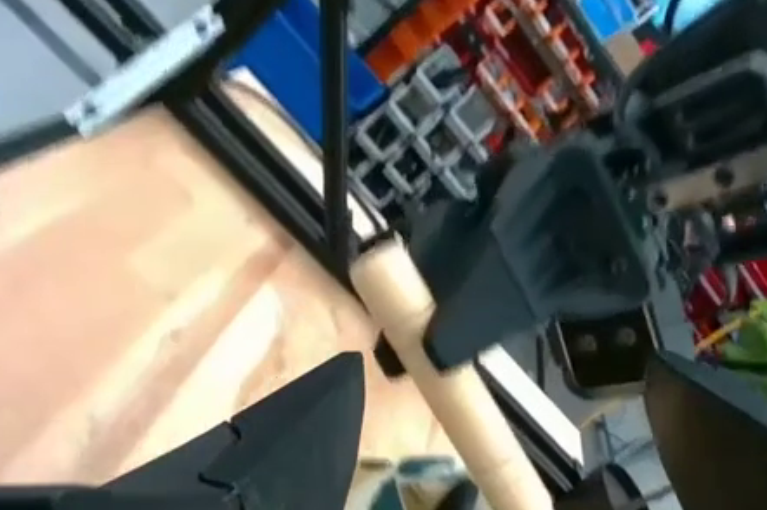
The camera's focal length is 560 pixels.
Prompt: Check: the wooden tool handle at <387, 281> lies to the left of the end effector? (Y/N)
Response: Y

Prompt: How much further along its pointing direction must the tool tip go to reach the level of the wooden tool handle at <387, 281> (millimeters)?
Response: 48 millimeters

